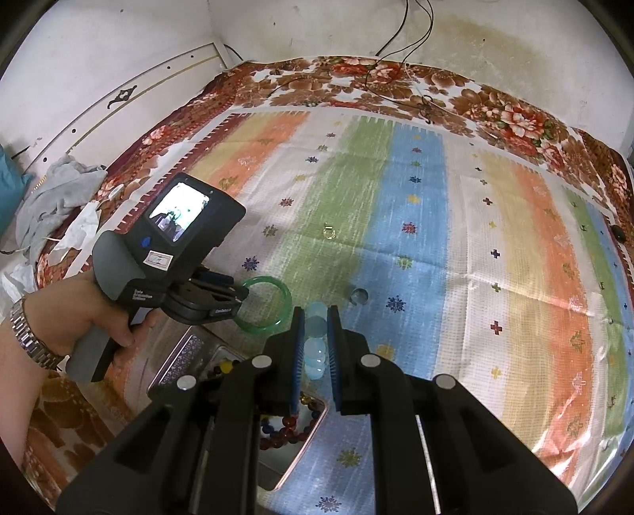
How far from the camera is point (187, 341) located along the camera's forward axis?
0.192 meters

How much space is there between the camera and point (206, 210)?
0.526 feet

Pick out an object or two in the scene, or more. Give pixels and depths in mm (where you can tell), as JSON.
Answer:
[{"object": "metal tin", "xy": [174, 367], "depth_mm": 183}, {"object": "pale blue bead bracelet", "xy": [315, 345]}]

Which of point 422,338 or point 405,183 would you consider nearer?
point 422,338

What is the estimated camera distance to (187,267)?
151 mm

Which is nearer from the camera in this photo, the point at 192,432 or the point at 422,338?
the point at 192,432

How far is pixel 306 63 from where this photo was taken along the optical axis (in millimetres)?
787

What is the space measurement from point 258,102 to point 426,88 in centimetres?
57.5

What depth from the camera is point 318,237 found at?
33.1 centimetres

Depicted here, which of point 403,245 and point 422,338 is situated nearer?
point 422,338

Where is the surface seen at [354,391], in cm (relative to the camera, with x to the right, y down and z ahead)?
(1.2, 4.4, 6.9)

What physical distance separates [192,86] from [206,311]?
1.123 meters

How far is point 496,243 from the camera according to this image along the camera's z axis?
11.79 inches

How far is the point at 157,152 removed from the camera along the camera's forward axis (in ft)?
1.792

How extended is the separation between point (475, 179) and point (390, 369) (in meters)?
0.465

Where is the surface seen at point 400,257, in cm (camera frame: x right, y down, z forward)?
(10.7, 0.1, 30.2)

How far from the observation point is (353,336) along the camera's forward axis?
101 millimetres
